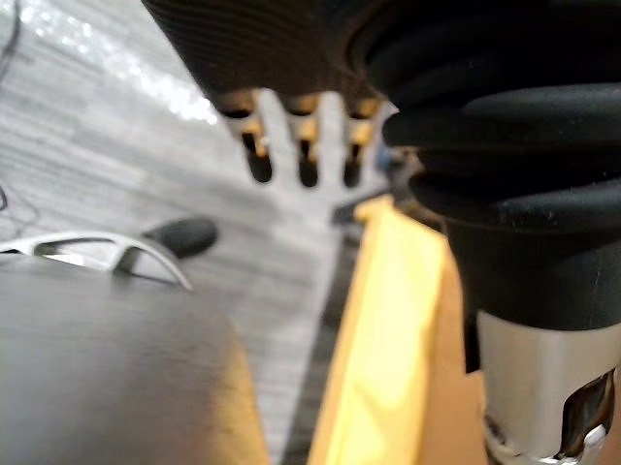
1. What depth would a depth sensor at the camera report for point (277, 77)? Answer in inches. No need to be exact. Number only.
4
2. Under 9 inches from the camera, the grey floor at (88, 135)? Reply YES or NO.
NO
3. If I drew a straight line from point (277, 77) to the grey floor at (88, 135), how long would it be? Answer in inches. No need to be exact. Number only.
21
